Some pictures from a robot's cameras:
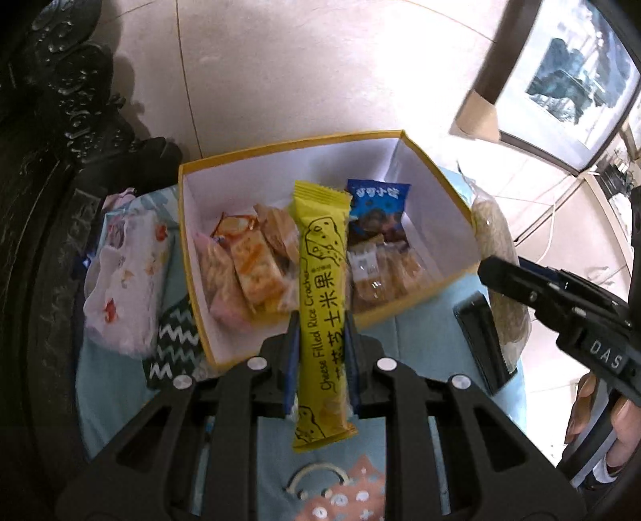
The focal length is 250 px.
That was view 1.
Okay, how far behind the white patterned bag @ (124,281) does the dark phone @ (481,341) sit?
Along the optical axis, the dark phone @ (481,341) lies beyond the white patterned bag @ (124,281) by 7.6 centimeters.
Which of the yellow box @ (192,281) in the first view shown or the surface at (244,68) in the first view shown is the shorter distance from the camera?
Checking the yellow box @ (192,281) in the first view shown against the surface at (244,68) in the first view shown, the one with less depth is the yellow box @ (192,281) in the first view shown.
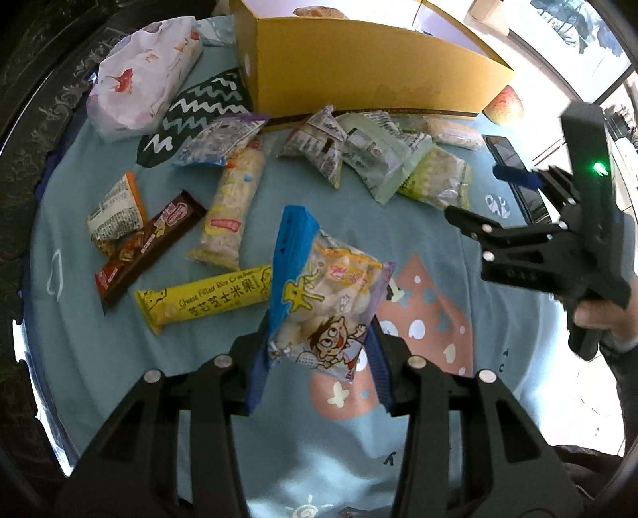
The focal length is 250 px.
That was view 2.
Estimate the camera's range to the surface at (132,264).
Looking through the camera, the surface at (132,264) is about 15.2 centimeters away.
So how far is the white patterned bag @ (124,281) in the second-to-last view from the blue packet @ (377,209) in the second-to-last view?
From the white patterned bag @ (124,281) in the second-to-last view to the blue packet @ (377,209) in the second-to-last view it is 33.6 centimeters.
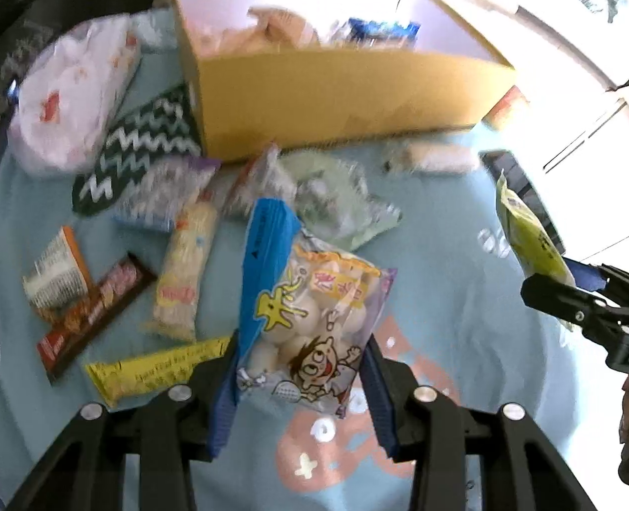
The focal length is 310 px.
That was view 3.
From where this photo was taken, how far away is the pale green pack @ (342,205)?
The distance between the lens and the pale green pack @ (342,205) is 22.4 centimeters.
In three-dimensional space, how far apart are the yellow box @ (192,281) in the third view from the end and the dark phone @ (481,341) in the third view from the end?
The dark phone @ (481,341) in the third view from the end lies at a distance from the yellow box @ (192,281) in the third view from the end of about 38.8 centimeters.
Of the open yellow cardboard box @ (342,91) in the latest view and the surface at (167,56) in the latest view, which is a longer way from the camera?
Comparing the open yellow cardboard box @ (342,91) in the latest view with the surface at (167,56) in the latest view, the object at greater depth is the surface at (167,56) in the latest view.
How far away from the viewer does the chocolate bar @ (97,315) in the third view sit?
The estimated depth of the chocolate bar @ (97,315) in the third view from the camera is 17.3 centimeters.
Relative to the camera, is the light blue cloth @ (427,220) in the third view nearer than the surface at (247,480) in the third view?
no
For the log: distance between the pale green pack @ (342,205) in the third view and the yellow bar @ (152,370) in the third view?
The Euclidean distance from the pale green pack @ (342,205) in the third view to the yellow bar @ (152,370) in the third view measures 17.4 centimeters.
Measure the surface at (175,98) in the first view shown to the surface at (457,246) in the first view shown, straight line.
The actual distance between the surface at (175,98) in the first view shown and the surface at (457,246) in the first view shown is close to 46.9 centimeters.
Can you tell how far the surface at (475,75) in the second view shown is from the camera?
The image puts the surface at (475,75) in the second view shown at a depth of 18.8 centimeters.
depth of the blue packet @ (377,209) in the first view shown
The blue packet @ (377,209) in the first view shown is at a depth of 31.9 centimeters.
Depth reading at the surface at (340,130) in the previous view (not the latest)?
The depth of the surface at (340,130) in the previous view (not the latest) is 18.2 centimeters.
